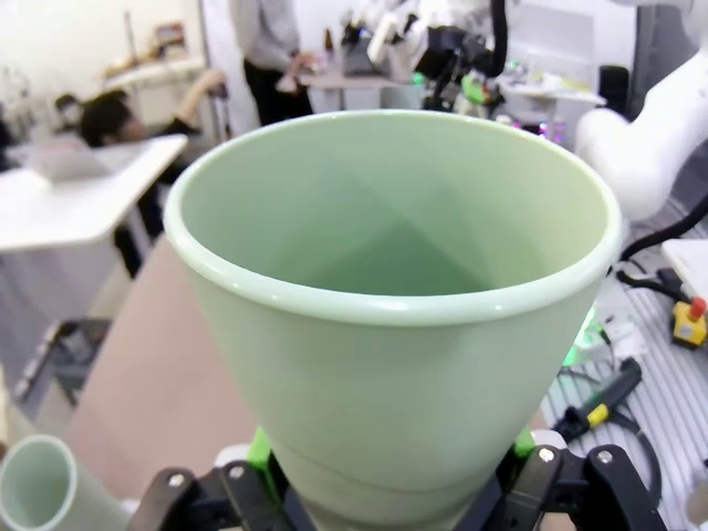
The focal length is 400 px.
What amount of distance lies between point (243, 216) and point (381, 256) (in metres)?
0.047

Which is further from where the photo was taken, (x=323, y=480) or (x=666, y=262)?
(x=666, y=262)

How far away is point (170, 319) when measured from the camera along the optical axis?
1.842 ft

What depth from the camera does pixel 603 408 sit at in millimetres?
542

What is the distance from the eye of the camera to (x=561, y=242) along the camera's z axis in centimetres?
8.7

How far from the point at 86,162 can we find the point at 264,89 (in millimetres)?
1164

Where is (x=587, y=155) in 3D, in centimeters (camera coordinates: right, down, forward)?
(35.0, -20.2, 52.6)

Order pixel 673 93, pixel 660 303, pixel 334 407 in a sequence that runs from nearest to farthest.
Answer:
1. pixel 334 407
2. pixel 673 93
3. pixel 660 303

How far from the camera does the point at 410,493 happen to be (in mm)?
81

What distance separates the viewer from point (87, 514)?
218 mm

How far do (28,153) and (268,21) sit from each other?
1.297 m

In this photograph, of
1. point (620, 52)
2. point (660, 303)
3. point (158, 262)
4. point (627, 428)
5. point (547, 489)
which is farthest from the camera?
point (620, 52)

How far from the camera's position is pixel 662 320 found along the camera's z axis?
733 millimetres

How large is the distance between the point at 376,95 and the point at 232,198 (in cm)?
265.9

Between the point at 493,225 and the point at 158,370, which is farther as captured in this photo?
the point at 158,370

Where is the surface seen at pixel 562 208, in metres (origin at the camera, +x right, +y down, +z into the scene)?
(0.047, -0.018, 0.085)

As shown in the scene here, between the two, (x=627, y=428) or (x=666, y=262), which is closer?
(x=627, y=428)

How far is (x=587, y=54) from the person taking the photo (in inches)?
57.95

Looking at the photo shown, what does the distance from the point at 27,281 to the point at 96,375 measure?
124.6cm

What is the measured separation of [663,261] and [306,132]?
1.078 metres

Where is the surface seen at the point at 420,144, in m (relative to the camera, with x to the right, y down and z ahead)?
(0.017, -0.040, 0.108)

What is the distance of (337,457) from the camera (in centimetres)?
7.2

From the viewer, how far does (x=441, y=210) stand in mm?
115
